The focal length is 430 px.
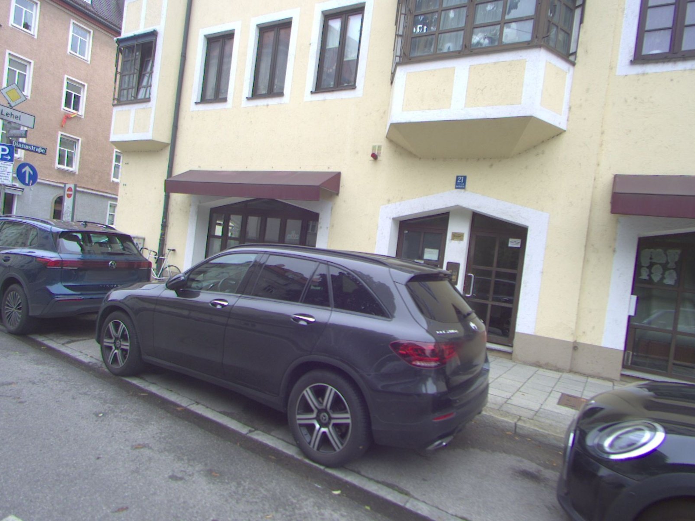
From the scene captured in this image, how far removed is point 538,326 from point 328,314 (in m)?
5.44

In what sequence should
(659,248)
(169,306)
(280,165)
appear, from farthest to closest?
(280,165) → (659,248) → (169,306)

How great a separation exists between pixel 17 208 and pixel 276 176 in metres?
22.6

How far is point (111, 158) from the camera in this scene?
29039 mm

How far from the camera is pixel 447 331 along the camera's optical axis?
3138 mm

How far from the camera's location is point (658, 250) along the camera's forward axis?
7.20m

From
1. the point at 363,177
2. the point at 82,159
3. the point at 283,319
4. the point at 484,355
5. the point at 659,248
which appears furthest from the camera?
the point at 82,159

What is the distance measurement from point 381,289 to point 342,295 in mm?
302

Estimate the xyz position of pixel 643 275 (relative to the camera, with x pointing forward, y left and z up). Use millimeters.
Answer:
(7588, -5192, -264)

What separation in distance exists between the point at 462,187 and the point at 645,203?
297 cm

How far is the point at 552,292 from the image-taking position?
7.47 m

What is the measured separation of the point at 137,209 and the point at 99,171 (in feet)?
62.1

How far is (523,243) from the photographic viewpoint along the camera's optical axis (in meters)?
8.09

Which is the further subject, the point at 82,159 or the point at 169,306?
the point at 82,159

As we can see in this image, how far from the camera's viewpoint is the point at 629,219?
7.08m

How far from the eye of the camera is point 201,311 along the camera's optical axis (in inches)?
160

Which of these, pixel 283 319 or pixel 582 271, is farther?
pixel 582 271

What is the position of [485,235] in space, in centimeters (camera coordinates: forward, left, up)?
(842, -269, 46)

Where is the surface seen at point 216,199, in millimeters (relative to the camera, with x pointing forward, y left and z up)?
(11402, 3484, 1567)

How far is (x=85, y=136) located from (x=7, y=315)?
25781mm

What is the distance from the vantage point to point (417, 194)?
8.73 meters

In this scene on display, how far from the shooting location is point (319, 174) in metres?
9.57

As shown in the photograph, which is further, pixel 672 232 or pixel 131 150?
pixel 131 150
